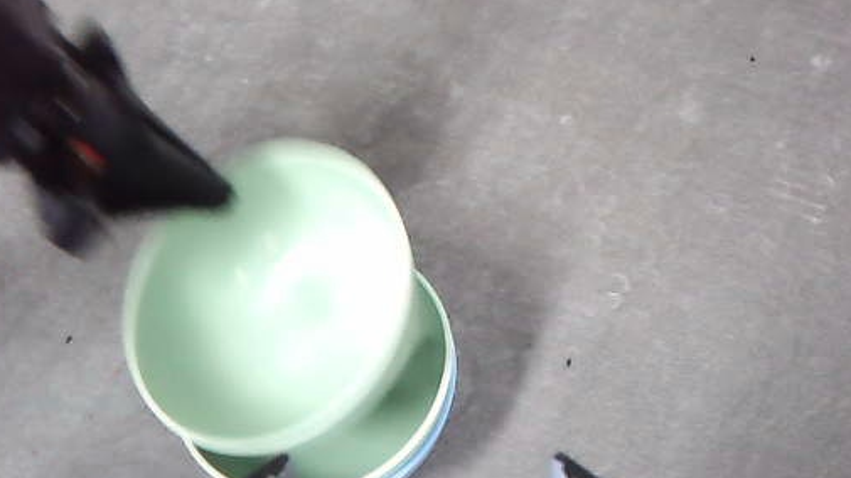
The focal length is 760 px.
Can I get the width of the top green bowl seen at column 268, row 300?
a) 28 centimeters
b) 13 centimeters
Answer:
b)
